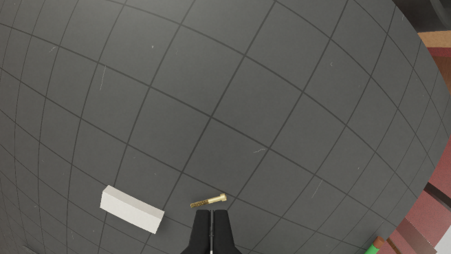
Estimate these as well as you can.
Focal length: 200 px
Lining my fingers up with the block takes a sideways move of 2.7 inches to the left.
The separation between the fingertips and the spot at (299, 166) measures 3.4 inches.
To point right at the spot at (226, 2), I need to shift 0.4 inches to the right and 5.5 inches up.
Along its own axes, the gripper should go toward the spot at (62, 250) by 8.9 inches to the left and 5.5 inches down.
